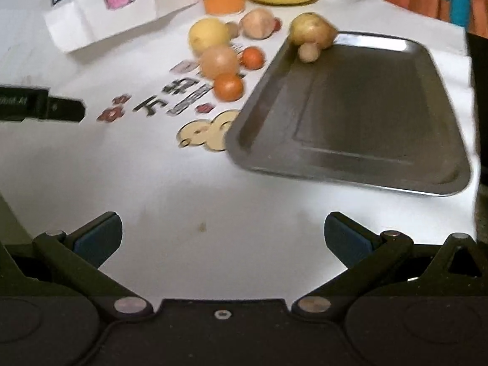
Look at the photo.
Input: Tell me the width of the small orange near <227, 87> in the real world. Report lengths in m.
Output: 0.031 m
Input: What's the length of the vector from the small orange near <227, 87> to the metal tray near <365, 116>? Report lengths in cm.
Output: 14.2 cm
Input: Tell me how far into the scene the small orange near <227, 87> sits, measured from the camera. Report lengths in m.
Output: 0.321 m
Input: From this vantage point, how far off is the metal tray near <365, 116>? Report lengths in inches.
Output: 11.2 in
